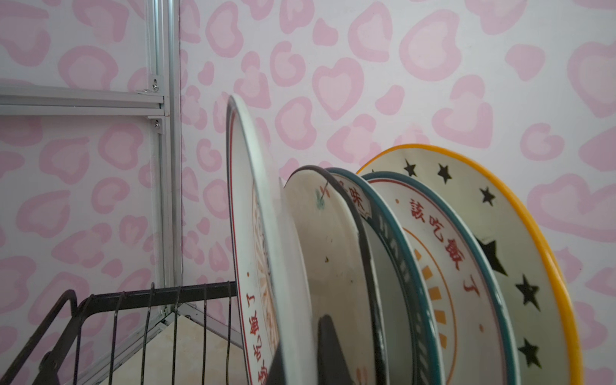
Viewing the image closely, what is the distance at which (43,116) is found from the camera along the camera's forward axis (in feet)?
1.044

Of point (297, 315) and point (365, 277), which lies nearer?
point (297, 315)

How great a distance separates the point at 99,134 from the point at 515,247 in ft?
1.641

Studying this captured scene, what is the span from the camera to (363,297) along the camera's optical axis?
10.7 cm

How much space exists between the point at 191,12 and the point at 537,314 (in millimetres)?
525

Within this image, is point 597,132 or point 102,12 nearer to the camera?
point 597,132

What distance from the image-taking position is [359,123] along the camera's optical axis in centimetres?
35.3

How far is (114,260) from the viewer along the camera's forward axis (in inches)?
17.68

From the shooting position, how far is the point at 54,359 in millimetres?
183

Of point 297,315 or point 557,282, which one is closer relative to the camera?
point 297,315

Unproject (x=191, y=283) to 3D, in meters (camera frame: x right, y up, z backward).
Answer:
(-0.256, -0.186, -0.561)

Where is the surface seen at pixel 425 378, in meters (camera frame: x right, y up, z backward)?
(0.047, -0.069, -0.103)

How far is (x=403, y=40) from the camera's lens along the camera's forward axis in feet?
1.026

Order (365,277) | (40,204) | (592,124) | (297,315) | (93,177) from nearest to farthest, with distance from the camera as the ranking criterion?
1. (297,315)
2. (365,277)
3. (592,124)
4. (40,204)
5. (93,177)

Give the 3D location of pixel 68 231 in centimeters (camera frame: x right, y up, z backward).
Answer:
(-35.5, -5.4, -37.5)

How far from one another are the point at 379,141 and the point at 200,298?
280mm

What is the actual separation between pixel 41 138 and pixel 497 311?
48.9 centimetres

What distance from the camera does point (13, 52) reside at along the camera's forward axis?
282 mm

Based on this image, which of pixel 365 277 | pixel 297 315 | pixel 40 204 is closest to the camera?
pixel 297 315

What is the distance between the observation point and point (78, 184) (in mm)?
372

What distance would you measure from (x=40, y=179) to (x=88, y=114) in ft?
0.336

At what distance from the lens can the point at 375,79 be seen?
33.3cm

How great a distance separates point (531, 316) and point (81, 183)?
0.514 metres
